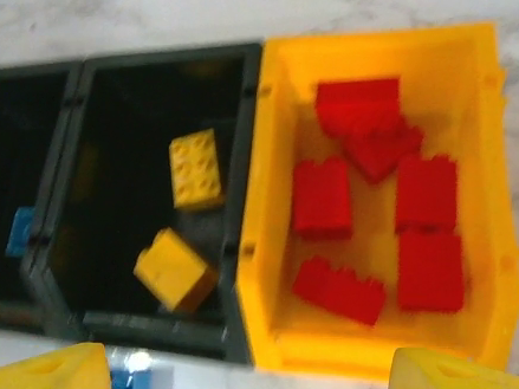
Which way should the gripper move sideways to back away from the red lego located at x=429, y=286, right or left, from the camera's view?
left
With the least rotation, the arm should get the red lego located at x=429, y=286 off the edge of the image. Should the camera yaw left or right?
left
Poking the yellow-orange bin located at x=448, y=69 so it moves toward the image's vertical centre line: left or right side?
right
